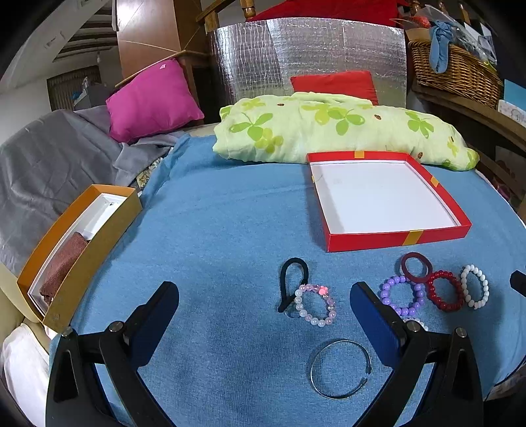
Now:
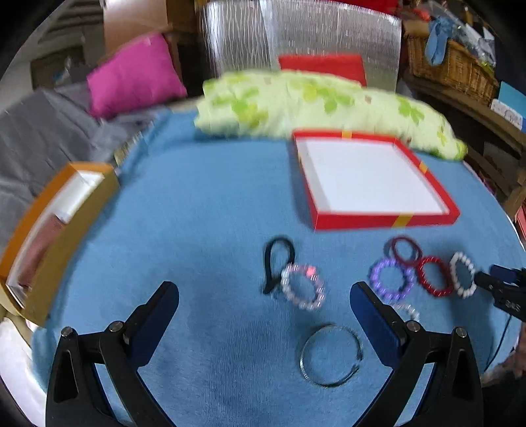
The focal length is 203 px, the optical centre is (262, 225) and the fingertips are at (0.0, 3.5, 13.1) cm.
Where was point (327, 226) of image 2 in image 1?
[340, 246]
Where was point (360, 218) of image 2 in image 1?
[372, 237]
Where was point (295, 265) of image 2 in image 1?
[308, 285]
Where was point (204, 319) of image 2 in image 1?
[222, 333]
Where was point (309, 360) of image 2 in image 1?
[319, 373]
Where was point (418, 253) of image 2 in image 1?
[428, 268]
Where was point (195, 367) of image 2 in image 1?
[211, 377]
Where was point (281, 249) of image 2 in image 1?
[295, 271]
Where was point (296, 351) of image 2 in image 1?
[307, 365]
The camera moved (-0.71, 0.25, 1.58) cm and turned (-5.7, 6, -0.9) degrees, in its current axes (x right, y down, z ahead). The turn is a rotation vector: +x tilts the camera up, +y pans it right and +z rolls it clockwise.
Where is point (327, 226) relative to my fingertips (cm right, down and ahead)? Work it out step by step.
Same point in image 1: (340, 246)
Lens distortion: too large to triangulate
Estimated depth ≈ 23.9 cm
Right of the camera ≈ 7.9 cm
Down from the camera ≈ 0.1 cm
From the fingertips = (right, down, depth) − fingertips = (7.9, 0.1, 23.9) − (0.0, 3.5, 13.1) = (7.9, -3.4, 10.8) cm
Between the fingers? no
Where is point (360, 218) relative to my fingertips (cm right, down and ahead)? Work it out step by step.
Same point in image 1: (372, 237)
Lens distortion: too large to triangulate
Estimated depth ≈ 22.6 cm
Right of the camera ≈ 11.9 cm
Down from the camera ≈ -0.9 cm
From the fingertips = (right, down, depth) − fingertips = (11.9, -0.9, 22.6) − (0.0, 3.5, 13.1) = (11.9, -4.4, 9.5) cm
Between the fingers? no
